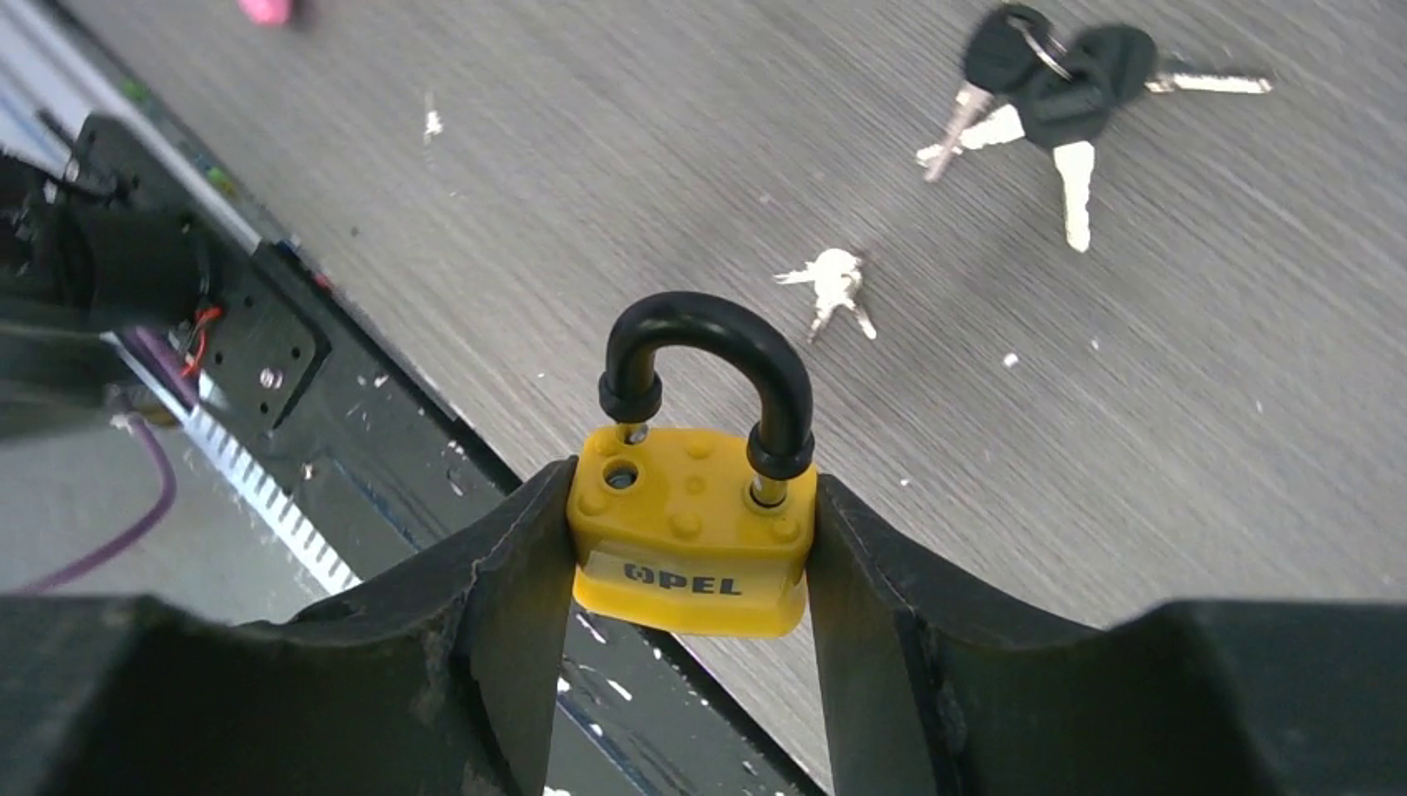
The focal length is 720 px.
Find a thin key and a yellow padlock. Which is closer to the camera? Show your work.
Thin key: at (999, 57), depth ≈ 24.5 cm
Yellow padlock: at (691, 504), depth ≈ 12.6 cm
Comparison: 12.6 < 24.5
Answer: yellow padlock
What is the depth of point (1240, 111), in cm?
23.5
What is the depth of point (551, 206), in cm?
32.2
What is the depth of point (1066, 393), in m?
0.264
